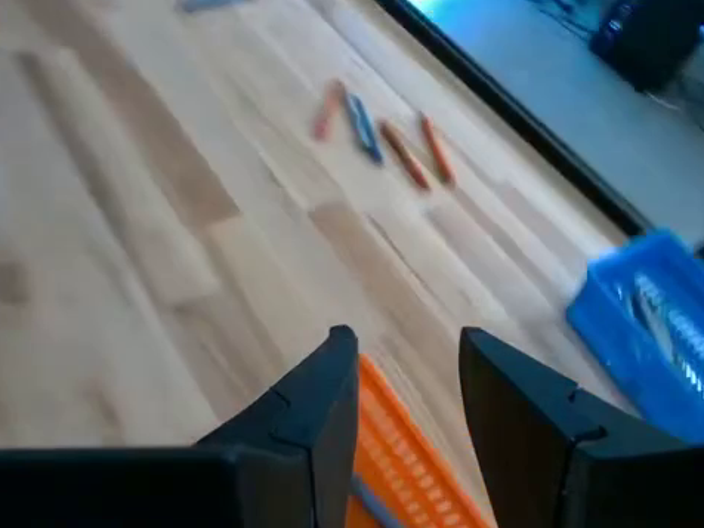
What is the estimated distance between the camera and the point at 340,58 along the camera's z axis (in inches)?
20.39

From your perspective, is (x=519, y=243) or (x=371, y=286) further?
(x=519, y=243)

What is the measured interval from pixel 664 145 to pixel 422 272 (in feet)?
8.419

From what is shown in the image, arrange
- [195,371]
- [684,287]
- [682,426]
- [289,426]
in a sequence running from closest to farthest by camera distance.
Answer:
[289,426] < [195,371] < [682,426] < [684,287]

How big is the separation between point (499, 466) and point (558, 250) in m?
0.385

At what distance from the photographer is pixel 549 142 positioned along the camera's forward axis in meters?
0.496

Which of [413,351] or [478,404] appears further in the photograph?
[413,351]

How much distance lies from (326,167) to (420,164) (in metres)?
0.093

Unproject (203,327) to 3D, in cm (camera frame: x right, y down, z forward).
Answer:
(-9.4, 4.1, 30.9)

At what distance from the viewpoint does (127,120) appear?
0.394 metres

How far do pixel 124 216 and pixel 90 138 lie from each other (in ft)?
0.270

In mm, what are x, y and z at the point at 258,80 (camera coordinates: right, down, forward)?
(-90, -177, 464)

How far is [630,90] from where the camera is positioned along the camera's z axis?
2.584 metres

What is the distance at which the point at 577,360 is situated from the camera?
1.192 ft

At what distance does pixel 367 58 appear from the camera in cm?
53.1

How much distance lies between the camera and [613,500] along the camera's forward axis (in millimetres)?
50

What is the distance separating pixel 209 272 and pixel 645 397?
325 mm

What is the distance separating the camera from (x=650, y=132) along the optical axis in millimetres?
2375

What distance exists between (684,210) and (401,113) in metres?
2.129

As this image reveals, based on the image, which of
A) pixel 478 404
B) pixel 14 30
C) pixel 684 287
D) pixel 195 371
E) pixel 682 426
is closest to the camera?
pixel 478 404

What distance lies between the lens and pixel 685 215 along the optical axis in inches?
80.40

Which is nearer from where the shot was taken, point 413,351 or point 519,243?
point 413,351

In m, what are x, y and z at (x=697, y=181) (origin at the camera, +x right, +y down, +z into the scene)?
(1.670, -0.401, 2.227)
